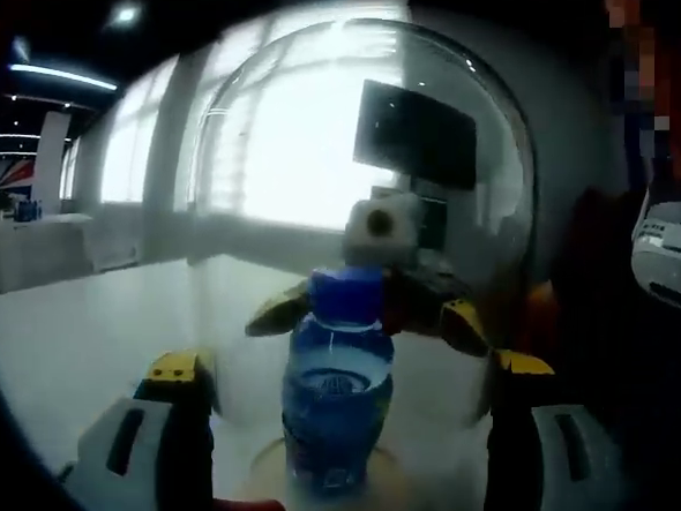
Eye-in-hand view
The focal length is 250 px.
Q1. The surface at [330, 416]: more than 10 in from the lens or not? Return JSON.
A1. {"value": false}

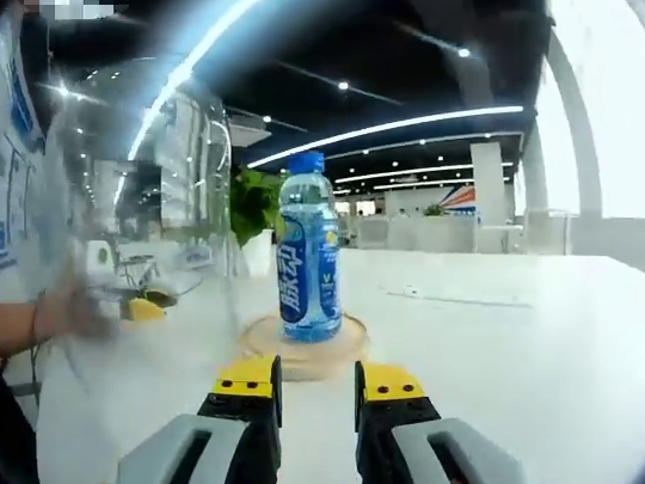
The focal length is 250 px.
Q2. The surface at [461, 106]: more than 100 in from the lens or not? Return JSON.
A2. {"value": true}

